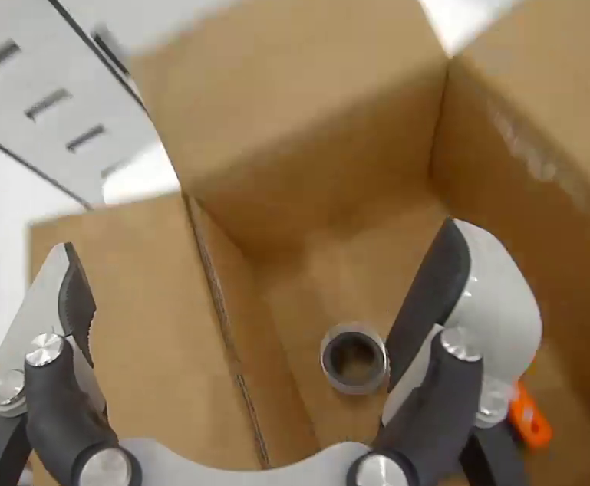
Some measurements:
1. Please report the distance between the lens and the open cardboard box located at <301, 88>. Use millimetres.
The camera is 285 millimetres from the open cardboard box located at <301, 88>.
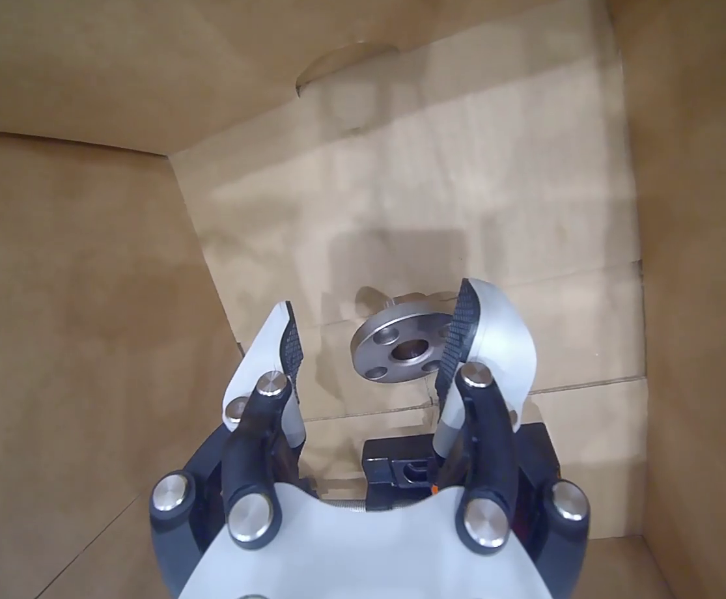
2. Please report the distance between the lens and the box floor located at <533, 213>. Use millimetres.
The camera is 150 millimetres from the box floor located at <533, 213>.
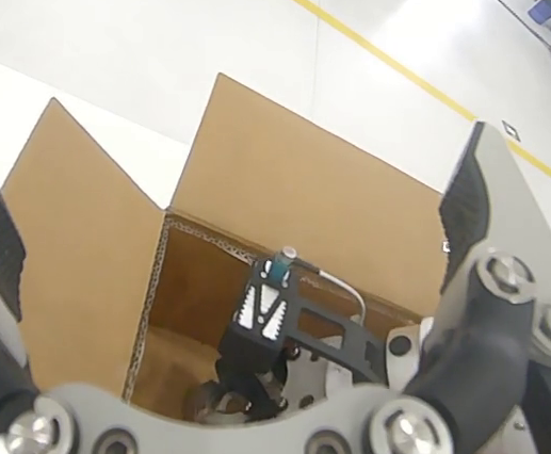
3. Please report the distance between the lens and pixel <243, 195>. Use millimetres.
The camera is 397 millimetres from pixel <243, 195>.
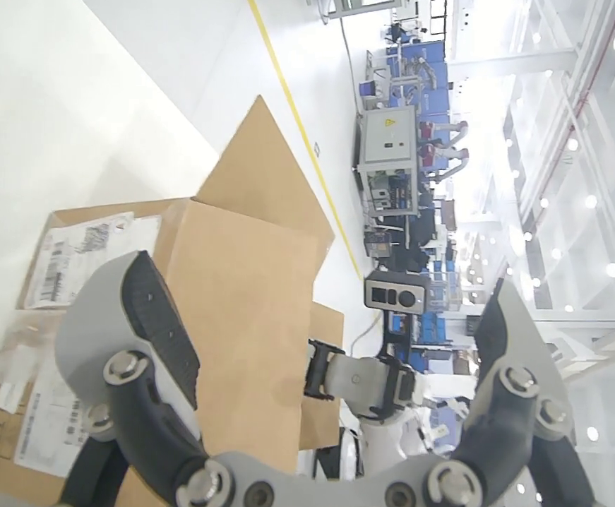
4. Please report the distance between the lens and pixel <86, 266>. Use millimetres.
The camera is 306 millimetres from pixel <86, 266>.
